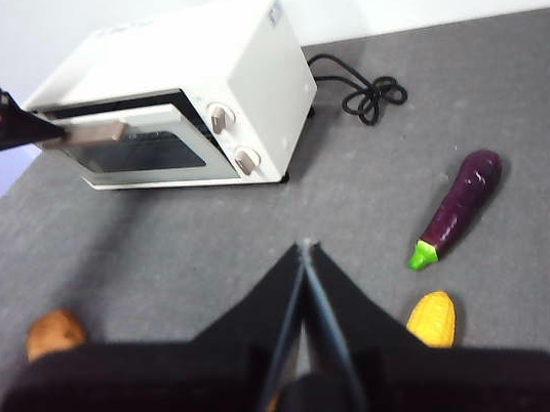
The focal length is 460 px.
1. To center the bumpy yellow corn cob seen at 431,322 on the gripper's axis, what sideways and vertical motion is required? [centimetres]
Right: 11.0 cm, down: 20.9 cm.
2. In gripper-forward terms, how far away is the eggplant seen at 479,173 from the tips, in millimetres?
354 mm.
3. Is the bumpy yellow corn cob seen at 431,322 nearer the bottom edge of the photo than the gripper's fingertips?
Yes.
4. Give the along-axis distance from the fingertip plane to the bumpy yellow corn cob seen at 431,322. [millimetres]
220 mm.
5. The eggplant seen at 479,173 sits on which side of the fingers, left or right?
Right.
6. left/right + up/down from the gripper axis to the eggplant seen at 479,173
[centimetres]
Right: 18.8 cm, down: 12.0 cm.
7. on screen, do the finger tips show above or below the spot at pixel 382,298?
Above.
